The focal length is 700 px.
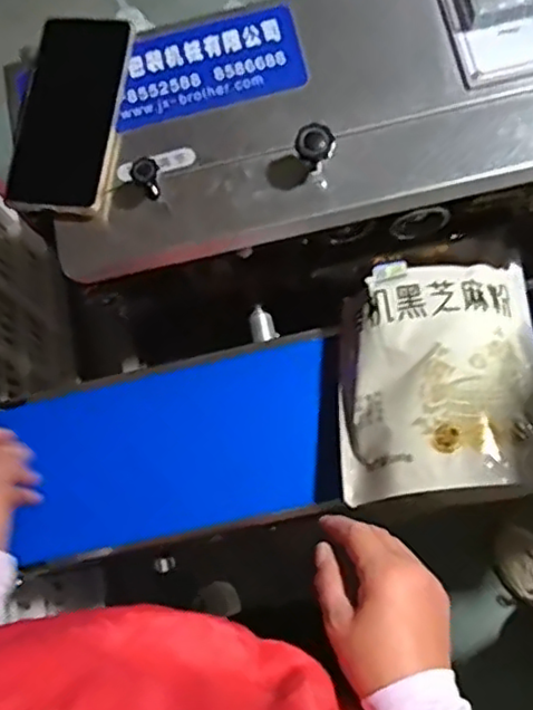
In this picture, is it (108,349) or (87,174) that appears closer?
(87,174)

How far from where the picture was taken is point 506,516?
1.275 meters

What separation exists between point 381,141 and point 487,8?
12.2cm

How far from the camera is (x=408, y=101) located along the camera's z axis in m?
0.527

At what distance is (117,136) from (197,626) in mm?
358

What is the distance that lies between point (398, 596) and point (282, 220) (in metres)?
0.274

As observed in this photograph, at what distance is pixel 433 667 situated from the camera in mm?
395

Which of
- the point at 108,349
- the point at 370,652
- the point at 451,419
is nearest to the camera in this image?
the point at 370,652

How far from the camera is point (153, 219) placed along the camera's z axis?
53.4 cm

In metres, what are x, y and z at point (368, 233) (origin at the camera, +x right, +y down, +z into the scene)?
(0.082, -0.097, 0.572)

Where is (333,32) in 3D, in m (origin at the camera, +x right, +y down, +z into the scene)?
(0.051, -0.241, 0.545)

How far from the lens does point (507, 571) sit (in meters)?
1.268

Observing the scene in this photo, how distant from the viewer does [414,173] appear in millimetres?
515

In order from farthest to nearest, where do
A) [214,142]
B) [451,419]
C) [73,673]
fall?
[214,142]
[451,419]
[73,673]

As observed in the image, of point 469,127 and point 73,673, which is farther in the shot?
point 469,127

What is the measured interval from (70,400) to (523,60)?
0.445 m

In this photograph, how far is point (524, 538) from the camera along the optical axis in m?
1.269

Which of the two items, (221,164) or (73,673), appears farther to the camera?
(221,164)

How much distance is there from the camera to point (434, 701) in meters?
0.375

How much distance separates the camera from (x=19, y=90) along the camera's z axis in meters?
0.564

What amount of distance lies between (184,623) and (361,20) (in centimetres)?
44.5

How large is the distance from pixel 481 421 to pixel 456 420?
0.017 meters

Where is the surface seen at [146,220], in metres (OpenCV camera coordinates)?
(-0.089, -0.100, 0.535)
